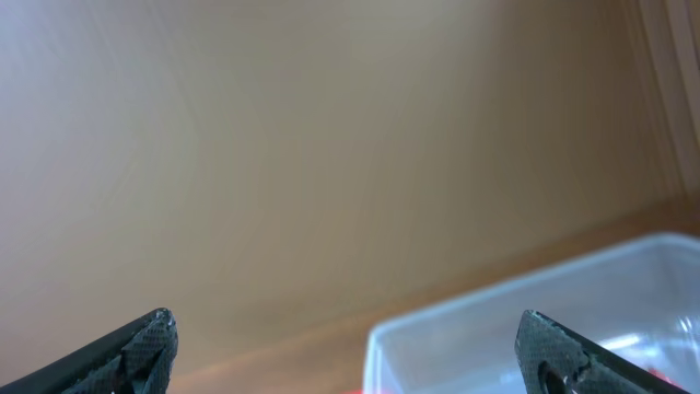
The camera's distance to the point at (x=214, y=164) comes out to 610 millimeters.
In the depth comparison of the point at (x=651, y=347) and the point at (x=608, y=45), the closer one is the point at (x=651, y=347).
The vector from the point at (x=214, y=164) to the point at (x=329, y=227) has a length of 226 millimeters.
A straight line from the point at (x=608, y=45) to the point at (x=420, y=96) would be 311 millimeters long.
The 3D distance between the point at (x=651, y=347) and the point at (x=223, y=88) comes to 646 millimeters.
